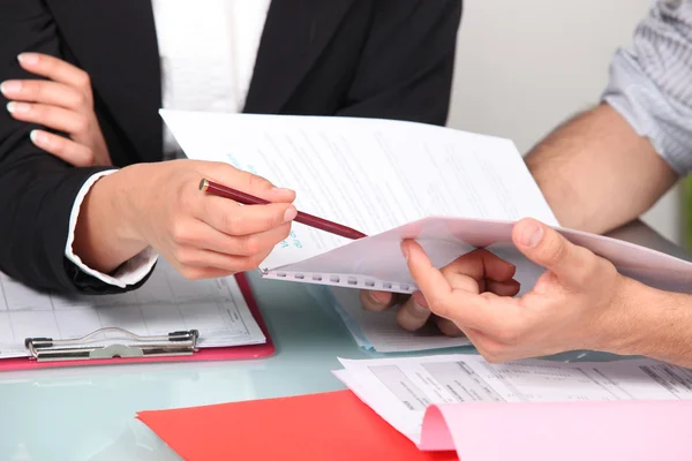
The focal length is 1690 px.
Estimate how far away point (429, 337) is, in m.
1.29
